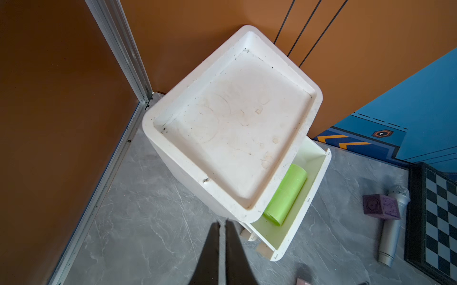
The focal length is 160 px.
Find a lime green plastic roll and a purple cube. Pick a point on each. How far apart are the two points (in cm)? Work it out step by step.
Lime green plastic roll: at (278, 208), depth ≈ 34.2 cm
Purple cube: at (380, 205), depth ≈ 46.8 cm
Offset across the image ≈ 34.4 cm
Depth offset = 46.8 - 34.2 = 12.6 cm
Distance = √(offset across the image² + depth offset²) = √(34.4² + 12.6²) = 36.6 cm
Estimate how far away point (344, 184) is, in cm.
52.8
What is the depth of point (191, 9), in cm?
30.4
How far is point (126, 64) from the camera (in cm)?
42.9
